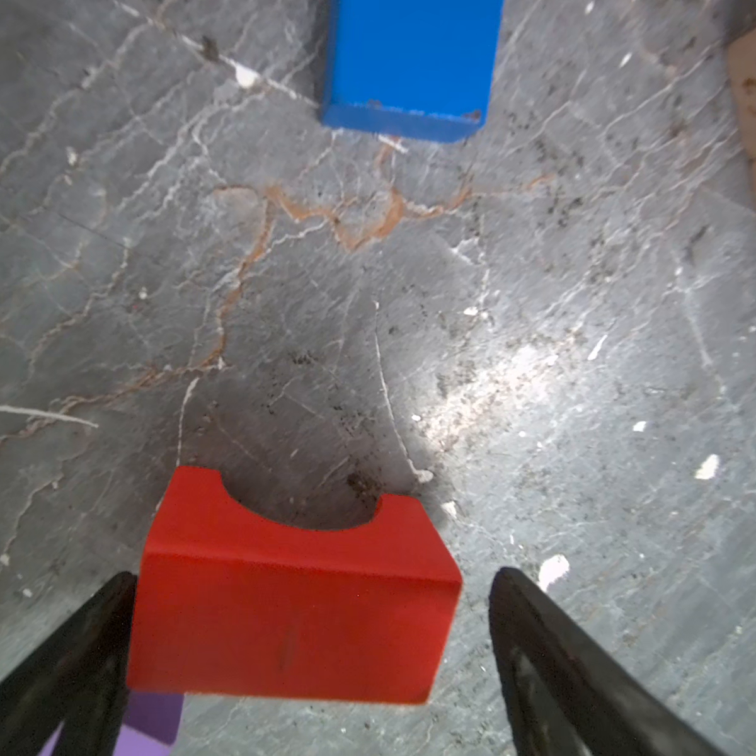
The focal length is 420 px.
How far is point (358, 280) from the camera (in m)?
0.096
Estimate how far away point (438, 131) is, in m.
0.084
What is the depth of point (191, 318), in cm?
9.3
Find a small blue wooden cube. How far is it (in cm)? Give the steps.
Position in the image: (409, 51)
Edges: (327, 56), (492, 73)
Apparent span = sqrt((492 - 327)^2 + (73 - 56)^2) = 166 px
True span ≈ 2.9 cm
Distance from the camera = focal length * true span / apparent span = 420 * 2.9 / 166 = 7.3 cm
